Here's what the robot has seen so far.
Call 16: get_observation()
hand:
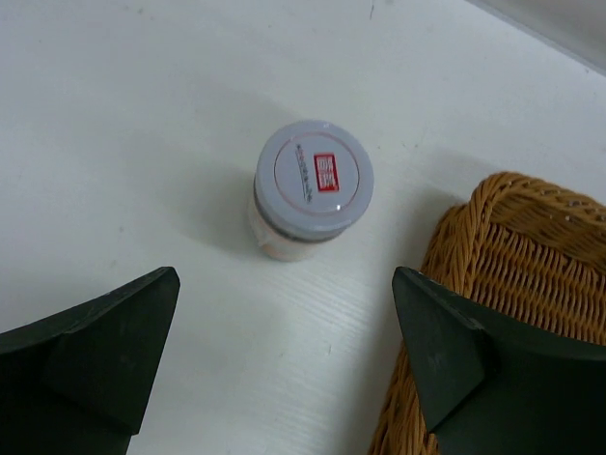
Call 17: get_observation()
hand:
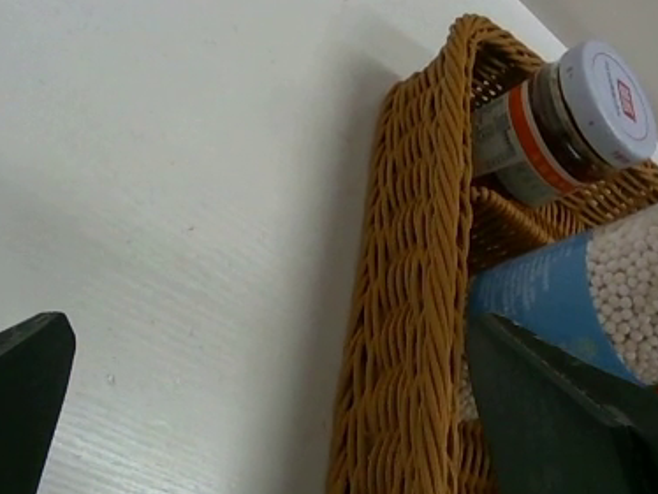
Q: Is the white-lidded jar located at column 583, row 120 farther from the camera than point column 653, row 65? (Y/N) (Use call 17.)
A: N
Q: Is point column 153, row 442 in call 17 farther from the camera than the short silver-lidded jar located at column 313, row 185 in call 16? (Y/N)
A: Y
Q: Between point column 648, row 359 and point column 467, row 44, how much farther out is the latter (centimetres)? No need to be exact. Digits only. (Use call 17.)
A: 11
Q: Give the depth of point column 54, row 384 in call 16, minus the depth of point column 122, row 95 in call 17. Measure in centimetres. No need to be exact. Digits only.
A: -19
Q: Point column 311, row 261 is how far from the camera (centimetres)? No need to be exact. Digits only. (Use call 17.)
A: 30
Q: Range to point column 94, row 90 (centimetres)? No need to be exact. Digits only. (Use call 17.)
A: 26
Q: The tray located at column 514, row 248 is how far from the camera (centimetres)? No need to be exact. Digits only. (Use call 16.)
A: 30
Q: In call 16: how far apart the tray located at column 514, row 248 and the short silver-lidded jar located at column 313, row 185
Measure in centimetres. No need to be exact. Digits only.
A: 20
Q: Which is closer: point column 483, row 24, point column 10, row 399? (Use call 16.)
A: point column 10, row 399
